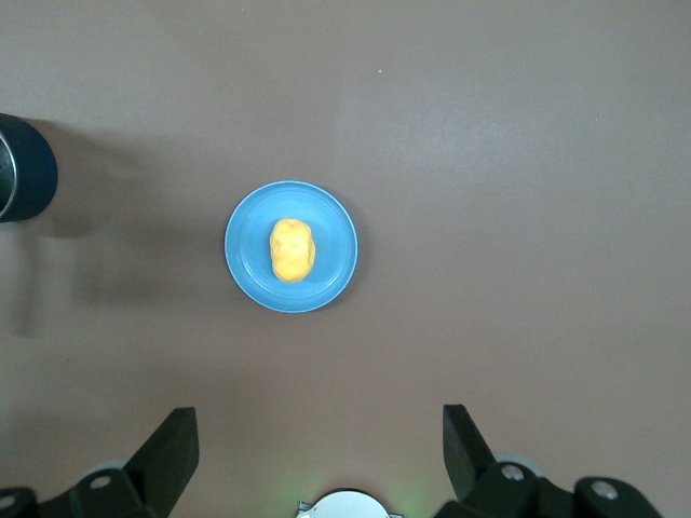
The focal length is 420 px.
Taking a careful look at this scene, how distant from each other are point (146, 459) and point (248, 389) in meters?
0.608

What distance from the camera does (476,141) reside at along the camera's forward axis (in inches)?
23.64

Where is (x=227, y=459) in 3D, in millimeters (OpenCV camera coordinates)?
(-209, 344, 719)

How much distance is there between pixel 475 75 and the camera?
58.3 cm

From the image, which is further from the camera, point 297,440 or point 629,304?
point 297,440

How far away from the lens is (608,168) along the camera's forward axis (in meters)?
0.599

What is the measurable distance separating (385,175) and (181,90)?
0.323 meters

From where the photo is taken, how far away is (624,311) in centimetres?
63.8

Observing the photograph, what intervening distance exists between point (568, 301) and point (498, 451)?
0.277 meters

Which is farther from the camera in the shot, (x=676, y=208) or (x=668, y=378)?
(x=668, y=378)

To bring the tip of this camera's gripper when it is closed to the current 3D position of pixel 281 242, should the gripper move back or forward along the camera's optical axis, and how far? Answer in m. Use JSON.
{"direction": "forward", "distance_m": 0.424}

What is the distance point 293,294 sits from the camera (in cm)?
64.4

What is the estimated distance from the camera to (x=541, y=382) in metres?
0.666

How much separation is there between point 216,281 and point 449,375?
0.401 m

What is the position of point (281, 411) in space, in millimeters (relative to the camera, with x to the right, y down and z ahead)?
(-112, 253, 697)

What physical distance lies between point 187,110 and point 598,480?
65.1 cm

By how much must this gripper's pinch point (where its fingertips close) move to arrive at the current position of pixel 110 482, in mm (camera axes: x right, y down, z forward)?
(-48, -5, -62)

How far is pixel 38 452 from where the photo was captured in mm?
733

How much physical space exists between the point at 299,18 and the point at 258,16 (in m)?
0.058

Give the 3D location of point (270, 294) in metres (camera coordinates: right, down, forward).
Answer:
(-0.120, 0.051, 0.644)

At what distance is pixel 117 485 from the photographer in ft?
0.332

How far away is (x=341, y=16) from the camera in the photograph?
57.7cm

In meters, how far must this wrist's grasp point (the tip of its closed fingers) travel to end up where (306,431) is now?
0.587

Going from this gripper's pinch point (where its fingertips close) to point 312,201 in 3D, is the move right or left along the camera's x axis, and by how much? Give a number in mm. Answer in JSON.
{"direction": "left", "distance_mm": 42}

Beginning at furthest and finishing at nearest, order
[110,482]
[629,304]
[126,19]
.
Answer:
[629,304] > [126,19] > [110,482]

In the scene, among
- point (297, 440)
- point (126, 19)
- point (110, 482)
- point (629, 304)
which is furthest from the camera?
point (297, 440)

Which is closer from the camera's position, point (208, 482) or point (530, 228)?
point (530, 228)
